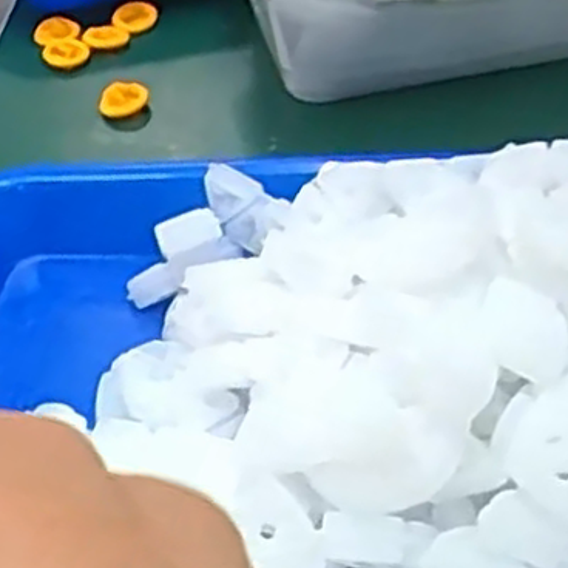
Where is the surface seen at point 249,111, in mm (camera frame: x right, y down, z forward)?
(-14, -70, 421)

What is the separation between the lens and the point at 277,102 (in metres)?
0.419

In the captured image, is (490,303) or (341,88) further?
(341,88)

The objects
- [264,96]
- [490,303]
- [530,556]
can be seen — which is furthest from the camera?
[264,96]

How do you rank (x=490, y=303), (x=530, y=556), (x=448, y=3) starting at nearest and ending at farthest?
1. (x=530, y=556)
2. (x=490, y=303)
3. (x=448, y=3)

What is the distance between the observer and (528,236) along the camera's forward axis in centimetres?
25.4

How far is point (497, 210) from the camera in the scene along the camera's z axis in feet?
0.854

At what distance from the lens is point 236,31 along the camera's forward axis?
0.448 meters

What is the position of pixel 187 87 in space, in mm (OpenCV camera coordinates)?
(-40, -82, 432)

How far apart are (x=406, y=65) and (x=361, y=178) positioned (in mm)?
128

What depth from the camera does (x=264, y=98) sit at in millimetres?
422

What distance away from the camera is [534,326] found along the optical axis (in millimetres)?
242

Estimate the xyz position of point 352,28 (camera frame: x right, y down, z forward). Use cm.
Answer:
(2.5, -9.3, 38.1)

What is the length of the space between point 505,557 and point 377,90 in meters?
0.232

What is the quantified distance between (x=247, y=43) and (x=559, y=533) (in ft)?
0.920

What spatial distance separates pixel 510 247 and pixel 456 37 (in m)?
0.163

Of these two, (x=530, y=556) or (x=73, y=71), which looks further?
(x=73, y=71)

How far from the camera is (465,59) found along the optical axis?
1.328ft

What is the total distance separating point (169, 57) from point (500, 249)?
0.228m

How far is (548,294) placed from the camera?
0.246 m

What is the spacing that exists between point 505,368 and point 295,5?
181 millimetres

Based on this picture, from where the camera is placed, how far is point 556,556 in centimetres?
21.6
